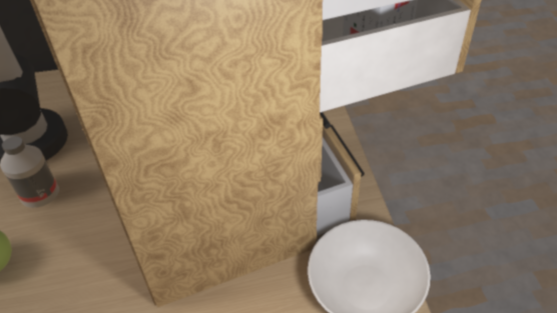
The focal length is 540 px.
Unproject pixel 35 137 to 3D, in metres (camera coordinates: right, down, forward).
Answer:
(-0.454, -0.037, 1.068)

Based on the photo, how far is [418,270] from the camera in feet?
2.76

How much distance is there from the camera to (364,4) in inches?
24.22

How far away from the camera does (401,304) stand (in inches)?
32.57

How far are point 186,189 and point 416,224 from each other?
3.877 feet

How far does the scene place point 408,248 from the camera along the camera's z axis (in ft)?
2.84

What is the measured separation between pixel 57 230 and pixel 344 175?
0.50 metres

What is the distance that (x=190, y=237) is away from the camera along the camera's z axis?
0.77 m

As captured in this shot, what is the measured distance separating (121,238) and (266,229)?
0.28 meters

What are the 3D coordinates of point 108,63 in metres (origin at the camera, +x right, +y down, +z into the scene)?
(-0.162, -0.090, 0.535)

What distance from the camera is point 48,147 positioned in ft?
3.49

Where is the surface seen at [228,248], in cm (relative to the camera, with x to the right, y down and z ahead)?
(-7.3, 13.7, 82.4)

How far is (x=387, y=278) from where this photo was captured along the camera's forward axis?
0.87 m

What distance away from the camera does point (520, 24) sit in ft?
8.14

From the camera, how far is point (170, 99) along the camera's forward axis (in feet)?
1.94
